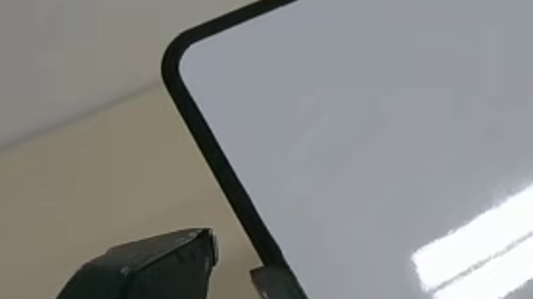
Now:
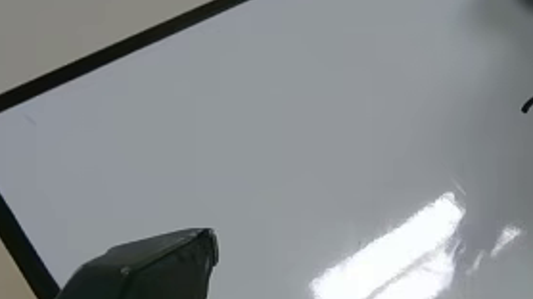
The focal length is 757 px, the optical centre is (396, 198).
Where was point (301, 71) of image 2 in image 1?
[462, 18]
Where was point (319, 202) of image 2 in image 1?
[474, 137]
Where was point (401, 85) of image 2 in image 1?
out of view
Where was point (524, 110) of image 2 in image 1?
out of view
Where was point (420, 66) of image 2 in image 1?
out of view
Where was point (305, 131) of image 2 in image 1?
[464, 73]
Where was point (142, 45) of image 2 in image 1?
out of view
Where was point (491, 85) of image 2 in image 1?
out of view
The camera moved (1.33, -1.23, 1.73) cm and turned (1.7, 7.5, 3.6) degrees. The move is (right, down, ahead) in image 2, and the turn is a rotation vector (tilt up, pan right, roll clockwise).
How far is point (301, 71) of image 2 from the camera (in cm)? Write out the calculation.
Same point in image 1: (462, 18)
Lens distortion: small
Without the rotation = (462, 18) rotated by (-1.7, -7.5, -3.6) degrees = (352, 41)
Disparity in x = 352 − 301 = 51 px
Pixels from centre = 352 − 396 = -44 px
Depth = (focal length × move right − pixels from centre × move ahead) ÷ disparity = (757 × 1.33 − (-44) × 1.73) ÷ 51 = (1006.81 − (-76.12)) ÷ 51 = 1082.93 ÷ 51 = 21.2 cm
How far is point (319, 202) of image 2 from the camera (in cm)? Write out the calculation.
Same point in image 1: (474, 137)
Lens distortion: small
Without the rotation = (474, 137) rotated by (-1.7, -7.5, -3.6) degrees = (371, 158)
Disparity in x = 371 − 319 = 52 px
Pixels from centre = 371 − 396 = -25 px
Depth = (focal length × move right − pixels from centre × move ahead) ÷ disparity = (757 × 1.33 − (-25) × 1.73) ÷ 52 = (1006.81 − (-43.25)) ÷ 52 = 1050.06 ÷ 52 = 20.2 cm
